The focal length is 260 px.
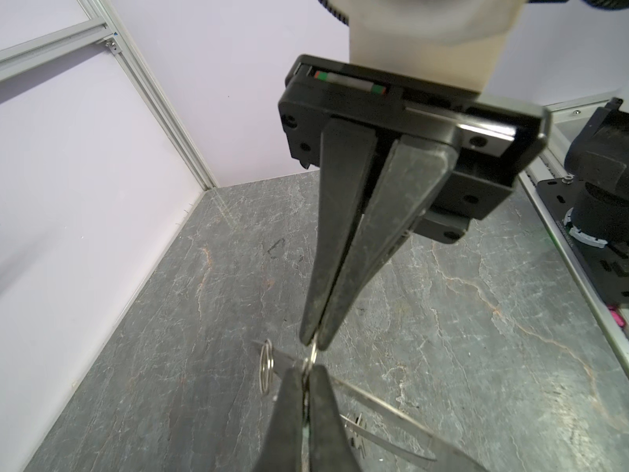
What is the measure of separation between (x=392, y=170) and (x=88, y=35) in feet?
2.312

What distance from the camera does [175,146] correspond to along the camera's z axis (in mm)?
712

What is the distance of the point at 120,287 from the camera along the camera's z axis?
0.535 m

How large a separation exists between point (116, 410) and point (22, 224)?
1.042 ft

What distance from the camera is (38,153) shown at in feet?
1.402

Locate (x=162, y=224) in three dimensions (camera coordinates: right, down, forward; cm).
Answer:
(-38.7, -2.8, 65.0)

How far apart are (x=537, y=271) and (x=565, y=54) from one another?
0.427 metres

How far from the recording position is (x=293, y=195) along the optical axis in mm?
614

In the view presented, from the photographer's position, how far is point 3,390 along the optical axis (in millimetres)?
366

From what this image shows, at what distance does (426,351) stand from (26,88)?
0.719 m

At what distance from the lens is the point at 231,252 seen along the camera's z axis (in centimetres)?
53.9

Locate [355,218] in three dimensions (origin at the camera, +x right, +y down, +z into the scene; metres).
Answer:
(0.015, -0.006, 0.100)

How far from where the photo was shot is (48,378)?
16.30 inches

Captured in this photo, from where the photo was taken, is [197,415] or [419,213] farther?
[197,415]

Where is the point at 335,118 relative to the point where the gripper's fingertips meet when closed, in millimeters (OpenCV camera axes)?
(14, -93, 9)

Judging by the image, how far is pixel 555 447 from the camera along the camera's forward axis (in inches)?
9.55

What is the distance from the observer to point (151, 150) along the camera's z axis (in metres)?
0.642

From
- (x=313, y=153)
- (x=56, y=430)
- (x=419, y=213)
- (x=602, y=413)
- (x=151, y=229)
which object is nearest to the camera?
(x=419, y=213)

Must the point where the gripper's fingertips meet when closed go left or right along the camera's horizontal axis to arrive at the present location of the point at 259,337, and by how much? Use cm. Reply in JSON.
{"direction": "left", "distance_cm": 7.7}

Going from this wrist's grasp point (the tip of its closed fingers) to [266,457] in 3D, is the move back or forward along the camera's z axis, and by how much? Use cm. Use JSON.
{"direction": "back", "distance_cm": 3.6}

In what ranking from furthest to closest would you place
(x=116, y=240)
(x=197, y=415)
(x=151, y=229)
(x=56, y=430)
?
(x=151, y=229)
(x=116, y=240)
(x=56, y=430)
(x=197, y=415)

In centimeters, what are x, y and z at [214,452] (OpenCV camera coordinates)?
(-11.7, 23.7, 30.6)

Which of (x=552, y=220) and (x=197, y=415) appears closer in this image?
(x=197, y=415)

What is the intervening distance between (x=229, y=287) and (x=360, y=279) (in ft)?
1.388

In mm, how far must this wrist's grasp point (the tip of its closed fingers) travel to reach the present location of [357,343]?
270

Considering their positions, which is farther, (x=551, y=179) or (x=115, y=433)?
(x=551, y=179)
